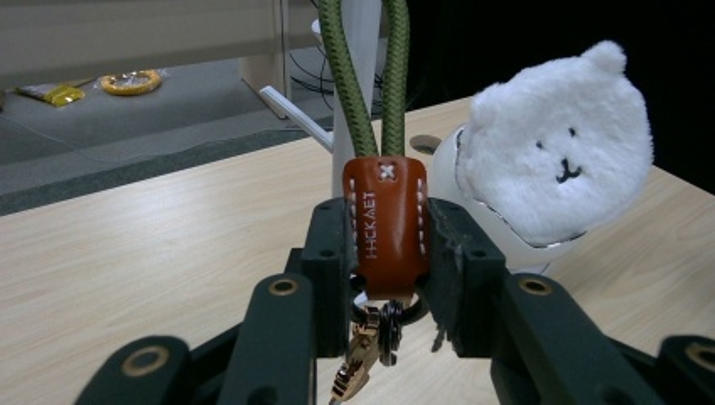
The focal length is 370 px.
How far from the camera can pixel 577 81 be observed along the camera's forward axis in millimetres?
249

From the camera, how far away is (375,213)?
0.088m

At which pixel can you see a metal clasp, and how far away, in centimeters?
[363, 358], 8.8 centimeters

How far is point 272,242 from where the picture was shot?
1.099ft

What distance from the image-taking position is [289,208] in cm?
37.1

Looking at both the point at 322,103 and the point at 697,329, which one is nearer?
the point at 697,329

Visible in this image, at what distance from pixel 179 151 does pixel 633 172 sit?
1.637 metres

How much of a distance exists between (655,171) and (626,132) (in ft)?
0.982

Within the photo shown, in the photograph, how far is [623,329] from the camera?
0.971ft

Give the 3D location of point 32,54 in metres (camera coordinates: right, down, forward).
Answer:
(-1.066, -0.485, 1.195)

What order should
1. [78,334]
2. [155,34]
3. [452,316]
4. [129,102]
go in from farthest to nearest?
[129,102] → [155,34] → [78,334] → [452,316]

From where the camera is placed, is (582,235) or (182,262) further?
(182,262)

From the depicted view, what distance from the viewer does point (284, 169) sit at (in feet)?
1.375

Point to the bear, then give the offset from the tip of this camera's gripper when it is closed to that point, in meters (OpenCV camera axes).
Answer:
(560, 144), offset (0.137, -0.049, 0.149)

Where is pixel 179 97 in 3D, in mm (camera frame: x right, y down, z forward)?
(-933, -554, 1911)

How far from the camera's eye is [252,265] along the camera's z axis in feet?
1.024

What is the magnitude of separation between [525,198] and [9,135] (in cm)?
205.7

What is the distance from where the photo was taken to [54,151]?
4.881 feet

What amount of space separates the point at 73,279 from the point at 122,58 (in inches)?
53.30
